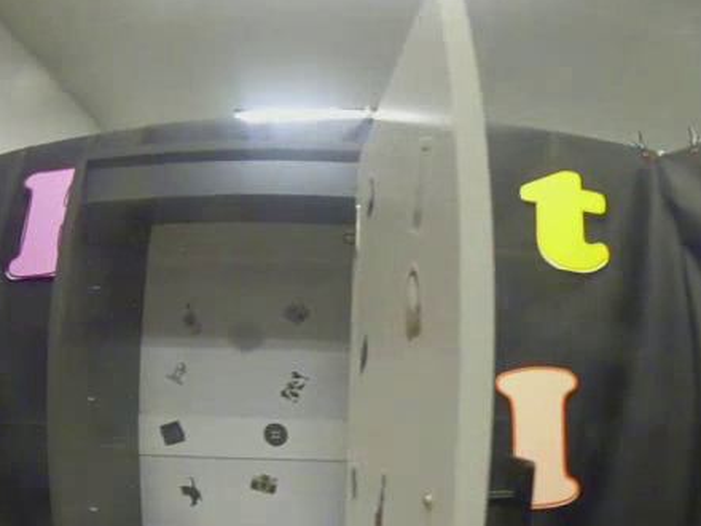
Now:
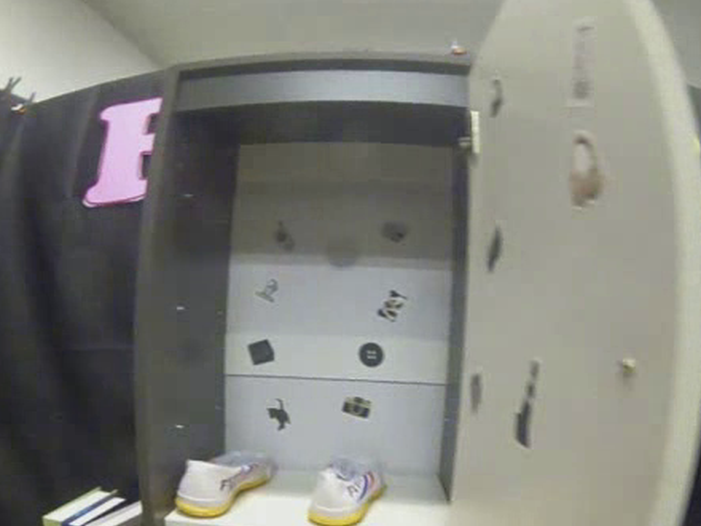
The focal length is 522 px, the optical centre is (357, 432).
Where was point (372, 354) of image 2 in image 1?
[276, 434]
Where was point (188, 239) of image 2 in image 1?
[100, 322]
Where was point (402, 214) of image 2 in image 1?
[303, 296]
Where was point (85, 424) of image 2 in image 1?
[9, 498]
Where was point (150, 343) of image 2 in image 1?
[63, 437]
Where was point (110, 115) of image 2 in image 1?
[34, 183]
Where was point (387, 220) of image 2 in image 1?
[289, 303]
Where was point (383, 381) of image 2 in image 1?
[287, 459]
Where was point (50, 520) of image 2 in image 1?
out of view
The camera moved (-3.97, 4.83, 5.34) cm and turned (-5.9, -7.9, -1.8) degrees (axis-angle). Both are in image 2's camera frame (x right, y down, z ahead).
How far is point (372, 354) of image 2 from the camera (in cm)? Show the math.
In image 1: (276, 434)
Lens distortion: too large to triangulate
Depth by eye ≈ 81.9 cm
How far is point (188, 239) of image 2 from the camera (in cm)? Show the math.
In image 1: (100, 322)
Lens distortion: too large to triangulate
Depth by eye ≈ 59.9 cm
